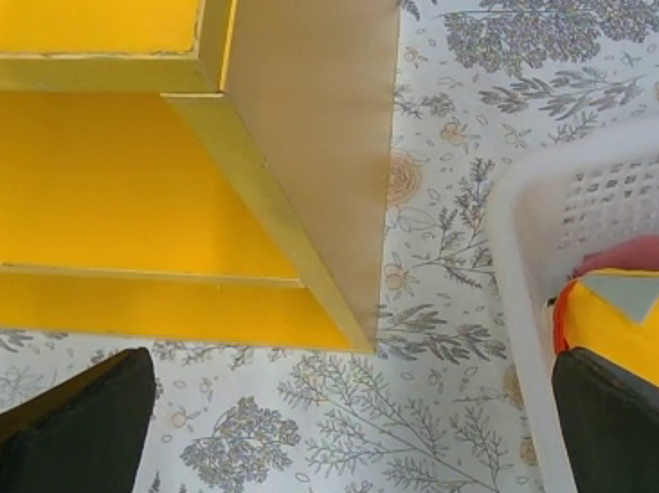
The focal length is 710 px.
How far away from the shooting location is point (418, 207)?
0.469 metres

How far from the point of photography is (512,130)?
47.6cm

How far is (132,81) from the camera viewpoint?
12.6 cm

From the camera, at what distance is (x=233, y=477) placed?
43.7cm

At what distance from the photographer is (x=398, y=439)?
42.9 cm

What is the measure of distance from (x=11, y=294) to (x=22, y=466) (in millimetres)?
428

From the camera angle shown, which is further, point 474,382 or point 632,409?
point 474,382

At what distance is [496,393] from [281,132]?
0.999ft

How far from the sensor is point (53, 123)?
0.991ft

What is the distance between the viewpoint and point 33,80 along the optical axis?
0.422ft

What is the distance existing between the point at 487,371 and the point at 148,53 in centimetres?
35.7

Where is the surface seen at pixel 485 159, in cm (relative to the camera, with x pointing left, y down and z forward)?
(-10.5, -5.9, 47.3)

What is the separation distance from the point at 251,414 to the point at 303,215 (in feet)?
0.909

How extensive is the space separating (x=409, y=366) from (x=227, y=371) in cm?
11.7

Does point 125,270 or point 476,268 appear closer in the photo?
point 125,270

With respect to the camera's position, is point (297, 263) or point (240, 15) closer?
point (240, 15)

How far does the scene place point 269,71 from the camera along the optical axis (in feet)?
0.512

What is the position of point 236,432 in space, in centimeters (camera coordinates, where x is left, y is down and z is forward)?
(5.8, 11.8, 44.5)

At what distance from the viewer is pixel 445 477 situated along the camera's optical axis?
41.9cm

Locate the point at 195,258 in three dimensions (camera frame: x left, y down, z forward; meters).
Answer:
(0.051, 0.005, 0.274)

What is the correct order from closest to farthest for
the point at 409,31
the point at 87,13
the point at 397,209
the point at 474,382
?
the point at 87,13 → the point at 474,382 → the point at 397,209 → the point at 409,31

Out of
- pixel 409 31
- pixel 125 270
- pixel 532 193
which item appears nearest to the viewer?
pixel 125 270
